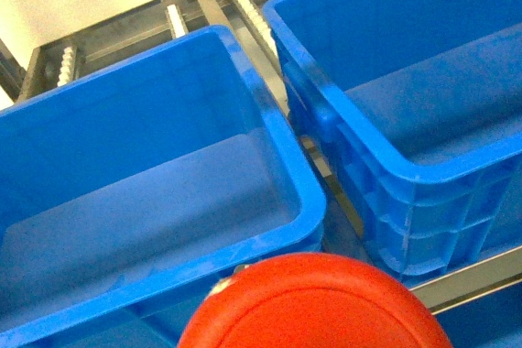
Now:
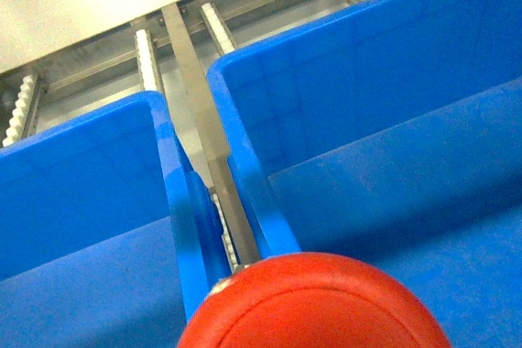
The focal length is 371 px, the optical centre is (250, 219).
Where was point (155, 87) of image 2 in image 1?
hidden
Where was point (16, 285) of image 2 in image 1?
[91, 199]
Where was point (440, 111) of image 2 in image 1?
[444, 54]
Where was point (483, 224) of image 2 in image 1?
[479, 134]
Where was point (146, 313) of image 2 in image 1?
[207, 211]
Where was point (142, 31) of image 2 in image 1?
[173, 6]
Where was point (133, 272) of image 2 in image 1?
[192, 183]
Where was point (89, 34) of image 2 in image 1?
[124, 9]
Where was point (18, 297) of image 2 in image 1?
[94, 207]
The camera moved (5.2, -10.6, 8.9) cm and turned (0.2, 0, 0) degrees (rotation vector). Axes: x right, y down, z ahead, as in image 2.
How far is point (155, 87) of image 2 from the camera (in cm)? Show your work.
Same point in image 1: hidden, so can't triangulate
Depth ≈ 71.5 cm
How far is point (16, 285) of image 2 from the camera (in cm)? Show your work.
Same point in image 1: (91, 199)
Lens distortion: small
Without the rotation = (91, 199) rotated by (-0.2, 0, 0) degrees = (91, 200)
Shift in y = 200 − 285 = -85 px
Pixels from centre = 200 − 219 = -19 px
Depth = (focal length × move down − pixels from centre × move ahead) / shift = (371 × (-10.6) − (-19) × 8.9) / (-85) = (-3932.6 − (-169.1)) / (-85) = -3763.5 / (-85) = 44.3 cm
